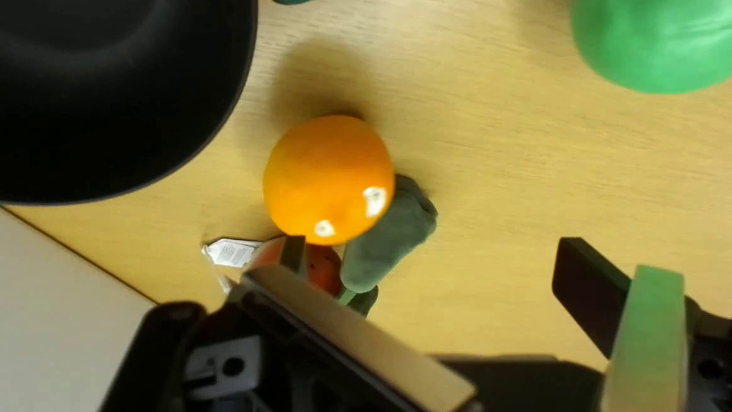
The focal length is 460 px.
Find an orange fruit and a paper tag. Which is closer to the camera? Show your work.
Orange fruit: at (330, 170), depth ~ 23.2 cm
Paper tag: at (229, 252), depth ~ 37.9 cm
Compare the depths: 23.2 < 37.9
Closer to the camera: orange fruit
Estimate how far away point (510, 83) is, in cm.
27.3
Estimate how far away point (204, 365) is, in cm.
9.3
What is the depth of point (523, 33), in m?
0.247
